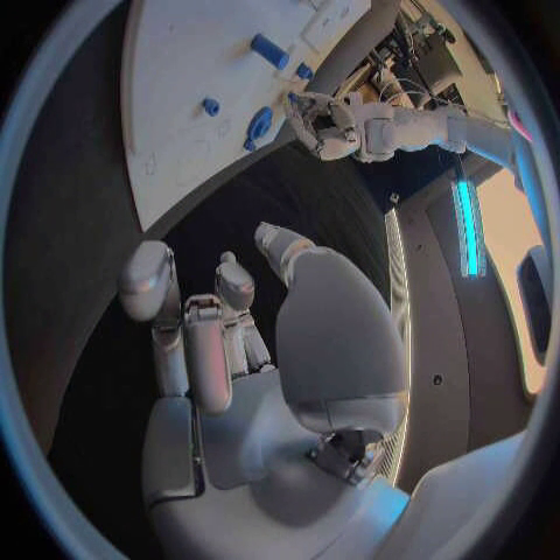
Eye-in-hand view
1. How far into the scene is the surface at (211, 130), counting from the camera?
0.163 meters.
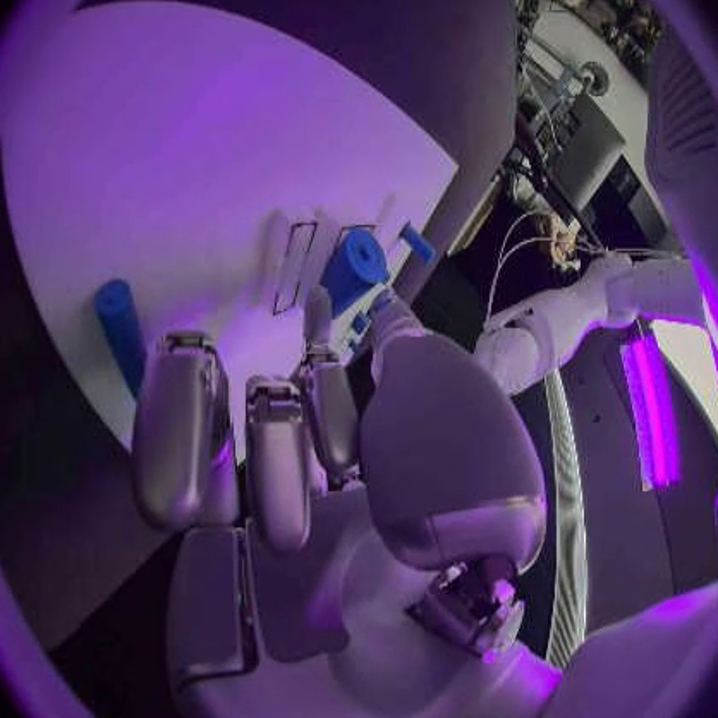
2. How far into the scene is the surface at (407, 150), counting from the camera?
0.151 meters.
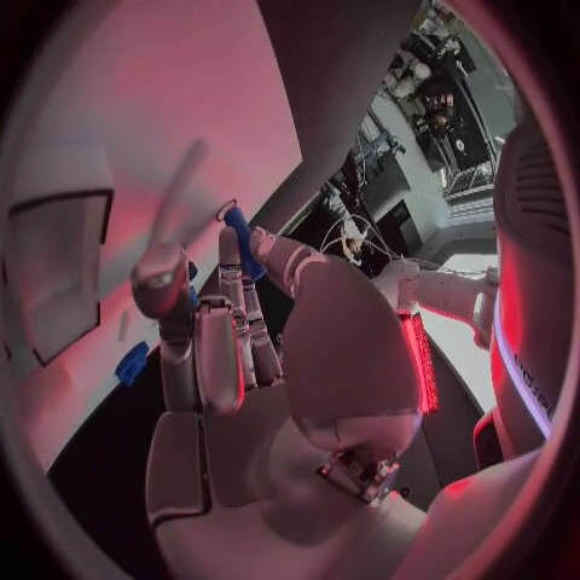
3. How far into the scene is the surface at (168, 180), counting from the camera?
0.061 meters.
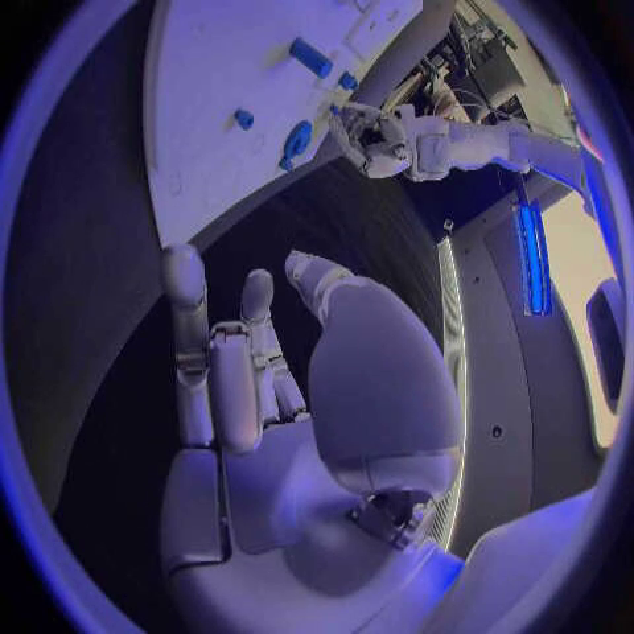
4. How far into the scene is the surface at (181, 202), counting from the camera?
0.140 meters.
